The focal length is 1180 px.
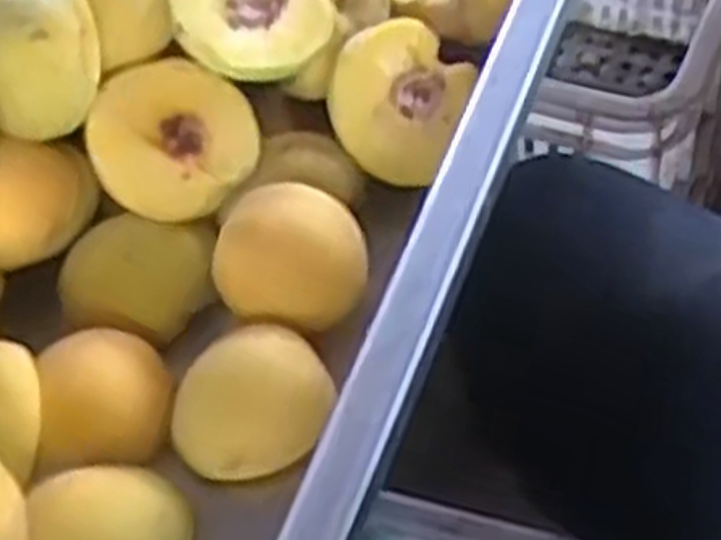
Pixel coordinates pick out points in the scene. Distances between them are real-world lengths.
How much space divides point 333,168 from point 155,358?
10.4 centimetres

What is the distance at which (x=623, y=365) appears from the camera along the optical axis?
18.33 inches

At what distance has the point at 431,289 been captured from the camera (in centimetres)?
42.2

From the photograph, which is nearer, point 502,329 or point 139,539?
point 139,539

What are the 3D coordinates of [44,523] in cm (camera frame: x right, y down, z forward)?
(-10.8, 8.7, 41.9)

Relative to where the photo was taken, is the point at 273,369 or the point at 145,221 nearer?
the point at 273,369

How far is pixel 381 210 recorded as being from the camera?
0.515m

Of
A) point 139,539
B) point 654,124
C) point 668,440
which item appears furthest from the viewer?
point 654,124

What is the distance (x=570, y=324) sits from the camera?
473 mm

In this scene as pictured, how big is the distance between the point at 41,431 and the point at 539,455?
20.0 centimetres

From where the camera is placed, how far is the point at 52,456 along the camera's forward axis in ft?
1.440

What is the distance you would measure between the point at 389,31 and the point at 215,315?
142mm

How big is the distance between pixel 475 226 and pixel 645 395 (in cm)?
9.9

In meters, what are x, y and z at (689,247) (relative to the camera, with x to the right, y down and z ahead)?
(0.132, -0.009, 0.461)

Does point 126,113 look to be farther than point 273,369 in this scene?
Yes

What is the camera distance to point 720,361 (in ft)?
1.447

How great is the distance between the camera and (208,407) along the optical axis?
1.436 feet

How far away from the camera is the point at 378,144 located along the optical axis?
1.613ft

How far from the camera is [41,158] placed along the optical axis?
490 millimetres

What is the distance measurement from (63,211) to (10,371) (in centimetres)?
8.0

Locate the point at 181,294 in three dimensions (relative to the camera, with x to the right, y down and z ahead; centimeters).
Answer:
(-7.2, 1.0, 48.7)

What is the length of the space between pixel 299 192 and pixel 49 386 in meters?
0.119

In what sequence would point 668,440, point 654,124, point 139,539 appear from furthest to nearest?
1. point 654,124
2. point 668,440
3. point 139,539
